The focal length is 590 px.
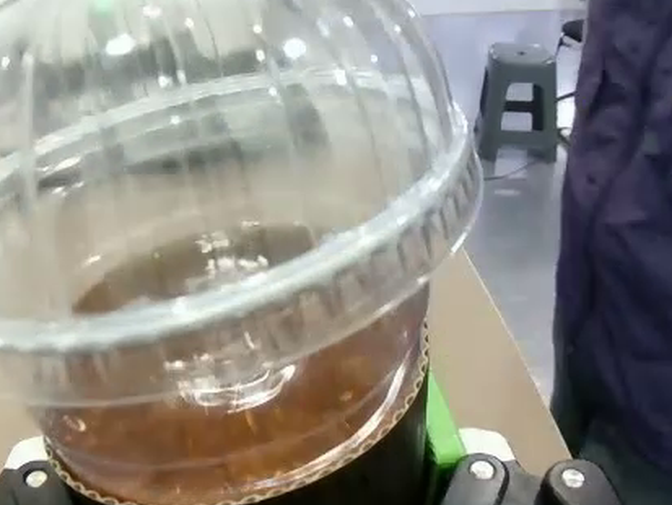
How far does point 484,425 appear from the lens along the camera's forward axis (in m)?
0.33

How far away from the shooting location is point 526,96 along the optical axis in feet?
7.95

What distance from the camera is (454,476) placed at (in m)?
0.10

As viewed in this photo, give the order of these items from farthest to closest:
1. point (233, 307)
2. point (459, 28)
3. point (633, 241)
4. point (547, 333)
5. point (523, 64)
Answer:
point (459, 28) → point (523, 64) → point (547, 333) → point (633, 241) → point (233, 307)

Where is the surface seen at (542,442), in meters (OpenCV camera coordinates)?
(0.120, 0.109, 0.314)

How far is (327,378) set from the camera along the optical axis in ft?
0.27

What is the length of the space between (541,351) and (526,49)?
4.272 feet

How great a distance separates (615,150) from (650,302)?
0.11 m

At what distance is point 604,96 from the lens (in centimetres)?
39.9

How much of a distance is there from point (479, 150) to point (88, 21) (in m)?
2.37

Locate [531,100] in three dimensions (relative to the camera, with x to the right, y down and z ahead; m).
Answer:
(0.869, -0.651, 2.438)

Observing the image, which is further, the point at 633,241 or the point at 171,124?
the point at 633,241

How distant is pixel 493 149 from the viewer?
90.07 inches

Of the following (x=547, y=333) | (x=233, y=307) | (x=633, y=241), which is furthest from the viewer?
(x=547, y=333)

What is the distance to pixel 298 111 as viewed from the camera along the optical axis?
77mm

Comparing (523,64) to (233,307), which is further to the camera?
(523,64)

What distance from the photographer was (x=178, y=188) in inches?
2.97

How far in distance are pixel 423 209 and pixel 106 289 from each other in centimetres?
4.3

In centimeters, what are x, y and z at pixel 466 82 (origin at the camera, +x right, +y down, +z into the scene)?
(72.7, -91.6, 308.9)

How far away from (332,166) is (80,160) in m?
0.03

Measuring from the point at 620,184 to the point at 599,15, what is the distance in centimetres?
12.6

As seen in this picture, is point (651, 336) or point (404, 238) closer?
point (404, 238)

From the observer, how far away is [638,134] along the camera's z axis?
368mm
